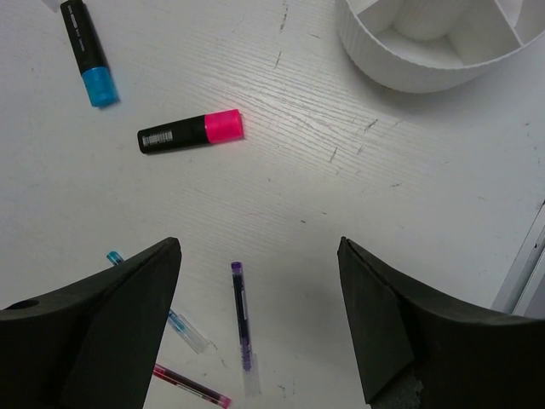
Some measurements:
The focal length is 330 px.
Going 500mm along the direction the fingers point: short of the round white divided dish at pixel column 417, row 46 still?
no

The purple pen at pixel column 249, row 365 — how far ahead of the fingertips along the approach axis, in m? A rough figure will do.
0.01m

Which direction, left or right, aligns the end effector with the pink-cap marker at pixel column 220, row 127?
left

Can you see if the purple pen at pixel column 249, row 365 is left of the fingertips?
yes

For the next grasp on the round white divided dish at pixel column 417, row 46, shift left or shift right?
right

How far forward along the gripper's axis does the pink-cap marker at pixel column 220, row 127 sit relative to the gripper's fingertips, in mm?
175mm

